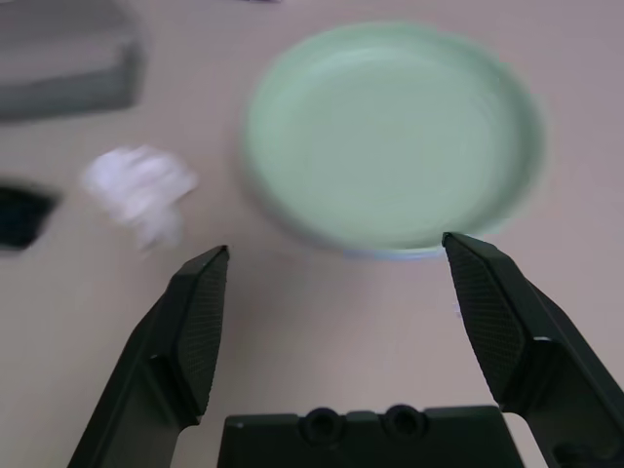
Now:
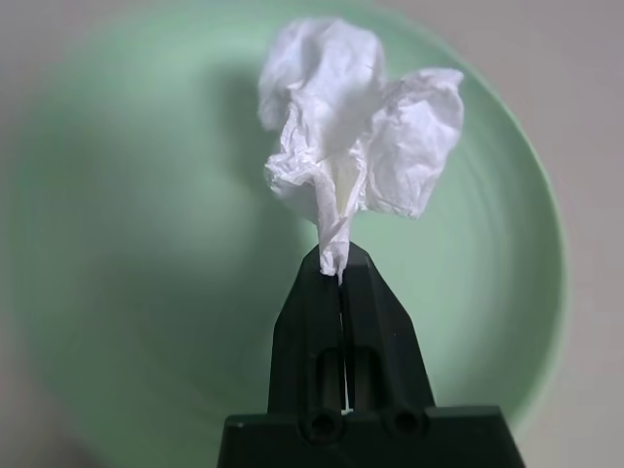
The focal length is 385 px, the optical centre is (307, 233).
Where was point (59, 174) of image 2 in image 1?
[245, 152]
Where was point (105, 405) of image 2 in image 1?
[279, 253]
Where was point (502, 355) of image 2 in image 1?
[503, 211]
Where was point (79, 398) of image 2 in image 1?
[267, 250]
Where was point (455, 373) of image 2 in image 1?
[472, 225]
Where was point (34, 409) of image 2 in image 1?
[249, 255]
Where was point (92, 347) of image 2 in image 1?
[270, 228]
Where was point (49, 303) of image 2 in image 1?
[248, 211]
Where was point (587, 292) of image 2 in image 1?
[581, 173]
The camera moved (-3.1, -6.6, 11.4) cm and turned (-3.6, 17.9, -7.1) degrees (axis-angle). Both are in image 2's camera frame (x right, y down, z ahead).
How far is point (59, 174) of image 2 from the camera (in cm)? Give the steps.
Match in image 1: (245, 152)
Lens distortion: small
Without the rotation = (245, 152) rotated by (3.6, -17.9, 7.1) degrees = (122, 100)
Disparity in y = 100 - 174 = -74 px
Pixels from centre = 100 - 233 = -133 px
Depth = (focal length * move down - pixels from centre * move ahead) / disparity = (385 * (-6.6) - (-133) * 11.4) / (-74) = (-2541 - (-1516.2)) / (-74) = -1024.8 / (-74) = 13.8 cm
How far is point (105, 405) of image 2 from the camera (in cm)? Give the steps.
Match in image 1: (279, 253)
Lens distortion: small
Without the rotation = (279, 253) rotated by (3.6, -17.9, 7.1) degrees = (150, 217)
Disparity in y = 217 - 405 = -188 px
Pixels from centre = 217 - 233 = -16 px
Depth = (focal length * move down - pixels from centre * move ahead) / disparity = (385 * (-6.6) - (-16) * 11.4) / (-188) = (-2541 - (-182.4)) / (-188) = -2358.6 / (-188) = 12.5 cm
